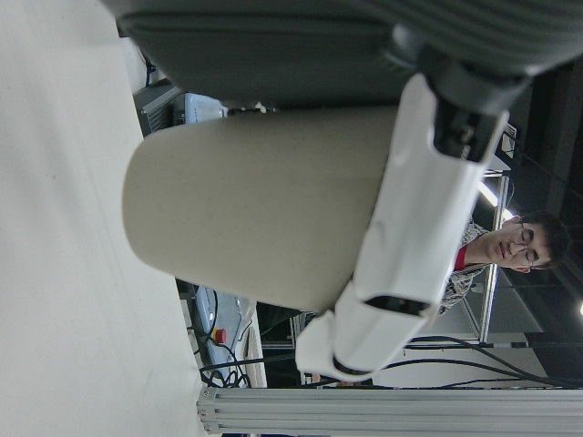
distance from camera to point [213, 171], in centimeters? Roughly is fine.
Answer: Estimated at 11 cm.
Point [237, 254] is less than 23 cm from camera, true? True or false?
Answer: True
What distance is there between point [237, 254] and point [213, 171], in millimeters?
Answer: roughly 23 mm
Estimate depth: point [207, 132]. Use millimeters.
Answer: 122 mm from the camera.
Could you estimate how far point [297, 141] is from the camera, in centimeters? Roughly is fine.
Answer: Roughly 11 cm.
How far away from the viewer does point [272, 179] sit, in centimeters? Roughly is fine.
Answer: It's roughly 11 cm from the lens.
